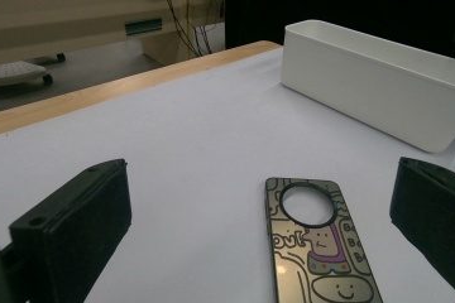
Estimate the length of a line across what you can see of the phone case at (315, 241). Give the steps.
Physical span: about 7.7 cm
Edges: (272, 247), (358, 236)
Span in pixels = sqrt((358 - 272)^2 + (247 - 236)^2) = 87 px
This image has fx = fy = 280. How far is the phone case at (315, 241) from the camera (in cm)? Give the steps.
Depth = focal length * physical span / span in pixels = 280 * 7.7 / 87 = 24.8 cm
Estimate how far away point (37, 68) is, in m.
1.57
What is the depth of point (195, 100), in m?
0.42
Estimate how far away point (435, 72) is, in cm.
38.2
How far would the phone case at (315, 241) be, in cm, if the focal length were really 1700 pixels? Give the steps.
Depth = focal length * physical span / span in pixels = 1700 * 7.7 / 87 = 150.5 cm
